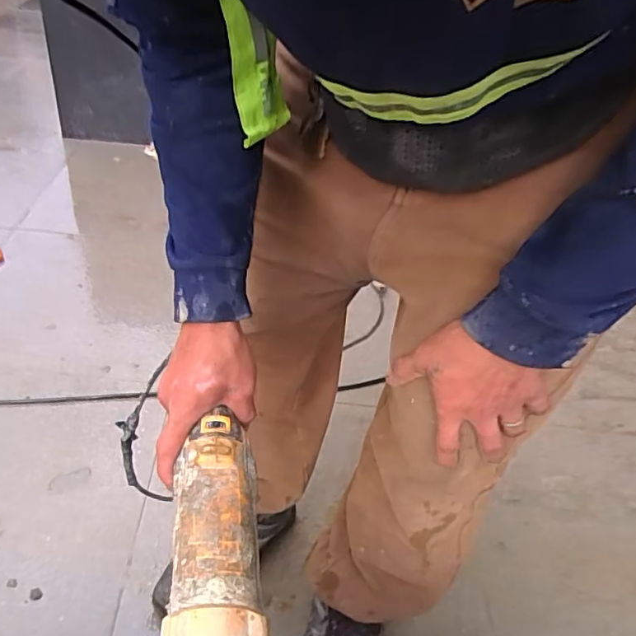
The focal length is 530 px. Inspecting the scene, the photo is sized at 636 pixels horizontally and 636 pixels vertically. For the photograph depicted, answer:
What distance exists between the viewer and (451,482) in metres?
0.52

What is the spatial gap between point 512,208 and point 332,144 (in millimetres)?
165

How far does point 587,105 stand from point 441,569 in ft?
1.65

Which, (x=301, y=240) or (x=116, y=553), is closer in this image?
(x=301, y=240)

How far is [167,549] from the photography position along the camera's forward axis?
81.5 cm

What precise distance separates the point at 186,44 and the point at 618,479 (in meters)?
1.12

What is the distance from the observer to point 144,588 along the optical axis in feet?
2.50

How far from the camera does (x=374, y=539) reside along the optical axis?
0.65m

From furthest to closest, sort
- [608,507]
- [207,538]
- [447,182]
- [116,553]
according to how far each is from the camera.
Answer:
[608,507]
[116,553]
[447,182]
[207,538]

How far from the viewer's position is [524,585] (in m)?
0.92

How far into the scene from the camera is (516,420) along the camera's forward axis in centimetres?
48.6

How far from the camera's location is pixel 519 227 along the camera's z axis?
1.477 feet

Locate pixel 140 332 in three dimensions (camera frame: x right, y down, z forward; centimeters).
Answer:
(-44.5, 3.9, 124.1)

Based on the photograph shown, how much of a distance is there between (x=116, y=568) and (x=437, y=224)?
2.345ft

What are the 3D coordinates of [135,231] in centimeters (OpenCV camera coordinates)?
(-57.3, -25.5, 158.8)

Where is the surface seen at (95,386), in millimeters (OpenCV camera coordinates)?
(-496, 152, 1078)

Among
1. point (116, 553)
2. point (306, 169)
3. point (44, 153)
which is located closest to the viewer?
point (306, 169)

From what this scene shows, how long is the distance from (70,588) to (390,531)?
1.723 ft

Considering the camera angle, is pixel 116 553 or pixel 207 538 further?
pixel 116 553

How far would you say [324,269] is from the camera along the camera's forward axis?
55.3 centimetres

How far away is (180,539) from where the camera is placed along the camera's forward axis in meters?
0.34

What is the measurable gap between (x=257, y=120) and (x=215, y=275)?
0.378 feet
